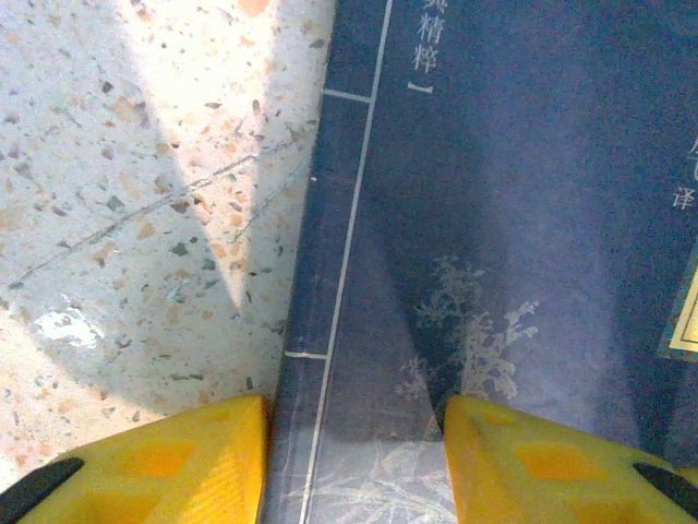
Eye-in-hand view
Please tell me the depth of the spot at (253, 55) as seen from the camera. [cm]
7.8
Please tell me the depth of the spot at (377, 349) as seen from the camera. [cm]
8.6
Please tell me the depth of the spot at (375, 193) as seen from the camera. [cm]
8.0
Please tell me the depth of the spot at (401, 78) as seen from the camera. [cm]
7.7
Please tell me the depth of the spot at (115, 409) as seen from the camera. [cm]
8.6
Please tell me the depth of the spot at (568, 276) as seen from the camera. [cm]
8.9
